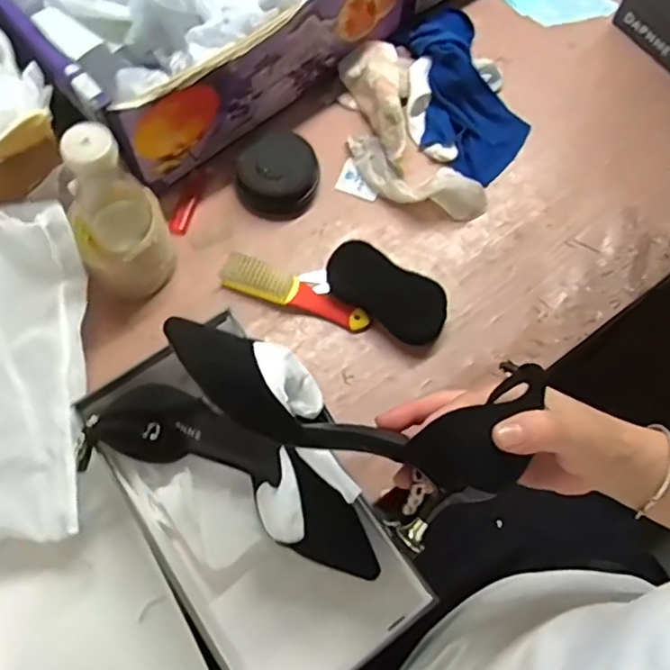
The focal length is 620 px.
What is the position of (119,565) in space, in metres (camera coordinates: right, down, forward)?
(-0.192, 0.205, 0.555)

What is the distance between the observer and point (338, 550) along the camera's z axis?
519 millimetres

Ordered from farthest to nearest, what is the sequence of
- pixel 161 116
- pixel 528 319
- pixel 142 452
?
pixel 528 319 → pixel 161 116 → pixel 142 452

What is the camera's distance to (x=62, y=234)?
0.561 m

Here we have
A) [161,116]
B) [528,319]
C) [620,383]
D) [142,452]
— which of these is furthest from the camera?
[620,383]

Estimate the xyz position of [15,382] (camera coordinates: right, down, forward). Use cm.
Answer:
(-27.4, 4.1, 53.5)

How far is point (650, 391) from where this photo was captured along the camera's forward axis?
108.0 cm

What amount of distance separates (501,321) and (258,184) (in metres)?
0.295

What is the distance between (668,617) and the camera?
0.302 meters

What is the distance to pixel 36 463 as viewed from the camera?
1.728 ft

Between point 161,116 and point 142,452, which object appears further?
point 161,116

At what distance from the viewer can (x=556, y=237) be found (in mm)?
688

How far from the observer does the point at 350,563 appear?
51.7 cm

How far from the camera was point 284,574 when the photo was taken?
54.6 cm

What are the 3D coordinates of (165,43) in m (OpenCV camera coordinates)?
(-0.181, -0.311, 0.667)

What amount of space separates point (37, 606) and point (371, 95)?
61.5 centimetres

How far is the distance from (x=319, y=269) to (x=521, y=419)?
13.96 inches

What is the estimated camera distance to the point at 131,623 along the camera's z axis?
21.15 inches

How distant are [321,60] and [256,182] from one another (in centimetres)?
17.0

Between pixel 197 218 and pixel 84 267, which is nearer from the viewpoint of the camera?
pixel 84 267

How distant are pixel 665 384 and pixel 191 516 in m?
0.868

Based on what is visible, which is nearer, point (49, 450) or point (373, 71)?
point (49, 450)

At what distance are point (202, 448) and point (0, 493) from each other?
16.6cm
